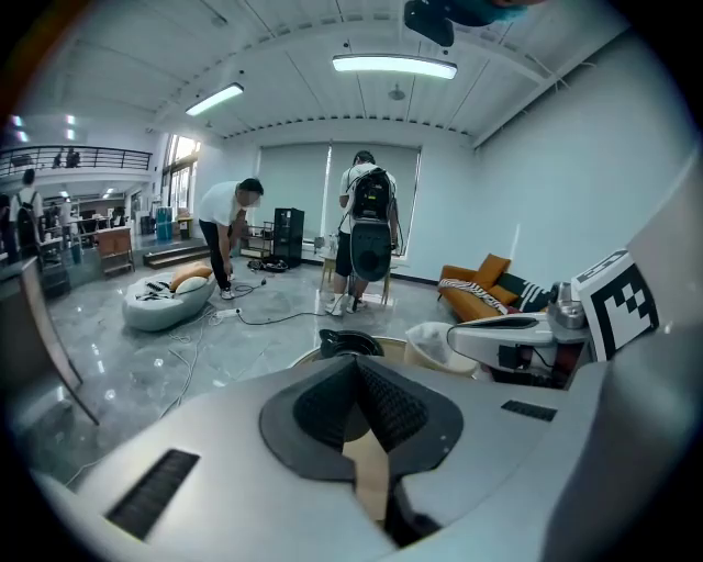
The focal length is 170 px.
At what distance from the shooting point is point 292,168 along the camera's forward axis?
316.1 cm

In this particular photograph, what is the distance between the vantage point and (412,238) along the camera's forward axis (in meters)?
3.023

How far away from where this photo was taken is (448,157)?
2.486m

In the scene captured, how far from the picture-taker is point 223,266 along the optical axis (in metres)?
1.397

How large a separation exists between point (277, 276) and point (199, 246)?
8.233ft

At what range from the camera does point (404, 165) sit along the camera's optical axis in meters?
2.799

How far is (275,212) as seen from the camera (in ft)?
8.845

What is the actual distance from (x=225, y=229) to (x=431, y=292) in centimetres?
296.5

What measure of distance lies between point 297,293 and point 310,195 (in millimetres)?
2349

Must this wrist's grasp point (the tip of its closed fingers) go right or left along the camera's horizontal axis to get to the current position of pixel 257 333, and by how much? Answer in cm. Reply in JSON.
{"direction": "left", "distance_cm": 74.7}

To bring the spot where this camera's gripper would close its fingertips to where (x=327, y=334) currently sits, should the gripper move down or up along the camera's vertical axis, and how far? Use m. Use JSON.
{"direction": "down", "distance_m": 0.043}

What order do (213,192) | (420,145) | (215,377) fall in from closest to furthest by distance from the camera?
(215,377) < (213,192) < (420,145)

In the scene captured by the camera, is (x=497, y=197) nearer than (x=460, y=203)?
Yes

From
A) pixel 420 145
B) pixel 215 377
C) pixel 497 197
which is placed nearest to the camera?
pixel 215 377

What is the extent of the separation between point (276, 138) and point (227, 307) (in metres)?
3.744

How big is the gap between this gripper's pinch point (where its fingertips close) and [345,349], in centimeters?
17.1

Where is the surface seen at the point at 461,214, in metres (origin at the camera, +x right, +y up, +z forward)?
(2.053, 1.191, 2.681)

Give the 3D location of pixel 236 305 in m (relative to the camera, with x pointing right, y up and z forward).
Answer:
(-1.168, -0.282, 1.475)

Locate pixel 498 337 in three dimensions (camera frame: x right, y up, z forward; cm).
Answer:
(11.9, -4.9, 10.6)

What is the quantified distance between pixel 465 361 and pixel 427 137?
3667 millimetres

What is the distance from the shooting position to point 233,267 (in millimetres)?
2597

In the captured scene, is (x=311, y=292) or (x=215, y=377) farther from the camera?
(x=311, y=292)

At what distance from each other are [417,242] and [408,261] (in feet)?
1.393

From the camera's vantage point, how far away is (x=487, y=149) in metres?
1.977

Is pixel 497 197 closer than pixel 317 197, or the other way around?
pixel 497 197

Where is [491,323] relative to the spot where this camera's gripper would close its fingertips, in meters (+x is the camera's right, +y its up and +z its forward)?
(0.125, 0.010, 0.019)

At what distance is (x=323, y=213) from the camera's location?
10.935 feet
